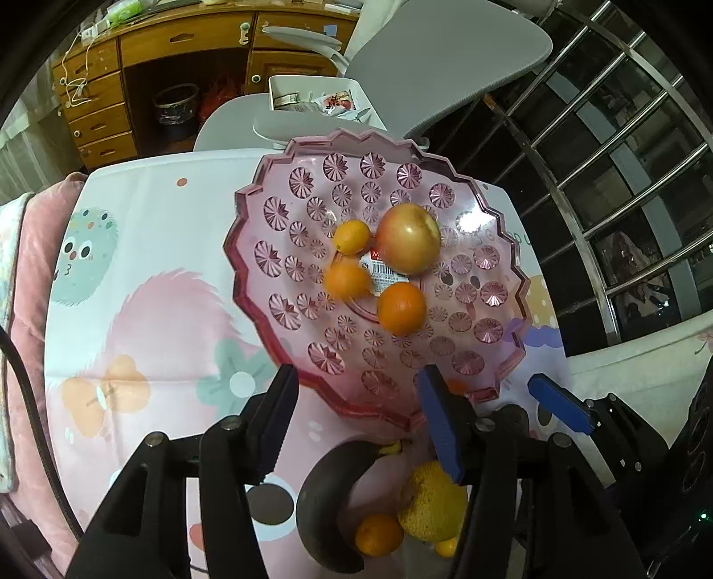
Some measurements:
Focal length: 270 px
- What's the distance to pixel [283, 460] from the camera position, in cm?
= 18.6
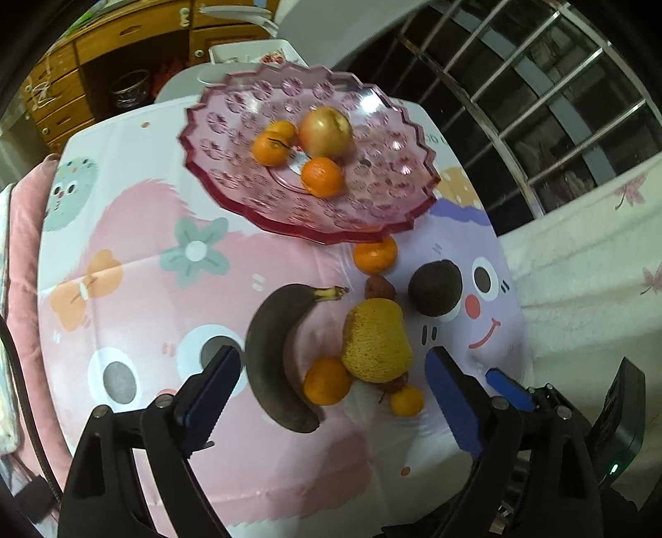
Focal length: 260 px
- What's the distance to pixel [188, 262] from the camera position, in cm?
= 21.3
